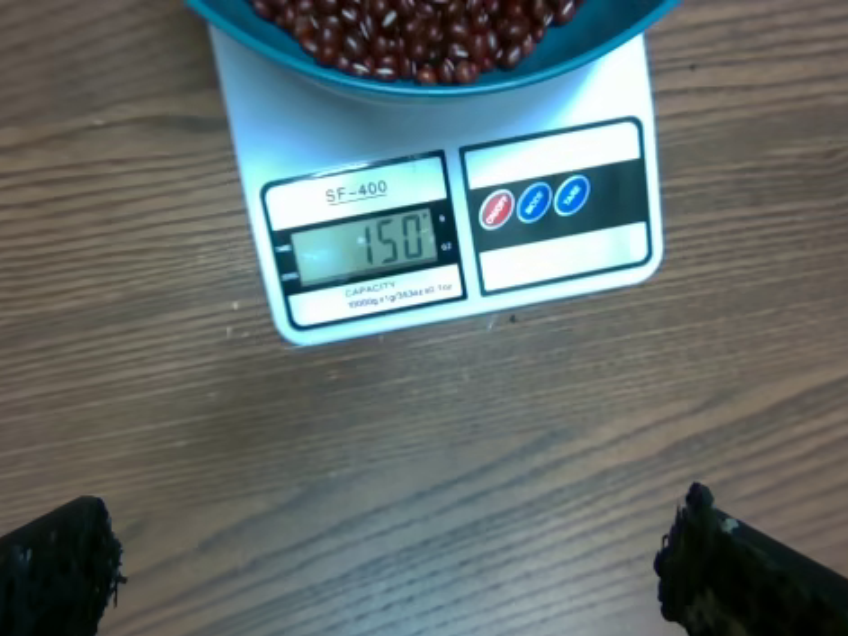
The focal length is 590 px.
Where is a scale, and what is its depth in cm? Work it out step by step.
Position in the image: (247, 109)
Edges: (244, 188), (657, 156)
Apparent size = √((657 - 244)² + (188 - 156)²) = 414 px
True size ≈ 15.3 cm
Distance from the camera = focal length · true size / apparent size = 590 · 15.3 / 414 = 21.8 cm
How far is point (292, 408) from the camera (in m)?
0.242
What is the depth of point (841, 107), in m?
0.239
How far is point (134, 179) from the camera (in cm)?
22.9
